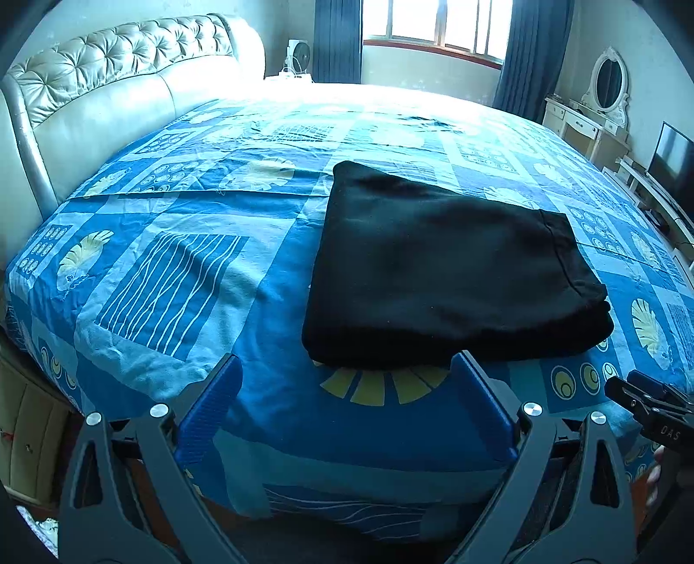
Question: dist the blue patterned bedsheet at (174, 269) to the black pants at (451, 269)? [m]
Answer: 0.28 meters

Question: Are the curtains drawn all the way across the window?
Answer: No, they are open and the window is uncovered.

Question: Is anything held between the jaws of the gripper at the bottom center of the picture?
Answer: No, the jaws are open and hold nothing.

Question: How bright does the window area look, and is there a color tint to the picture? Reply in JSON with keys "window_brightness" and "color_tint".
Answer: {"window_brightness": "overexposed", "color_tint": "bluish"}

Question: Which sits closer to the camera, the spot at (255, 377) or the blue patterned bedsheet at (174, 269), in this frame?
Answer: the spot at (255, 377)

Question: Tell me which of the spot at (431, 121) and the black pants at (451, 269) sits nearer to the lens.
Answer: the black pants at (451, 269)

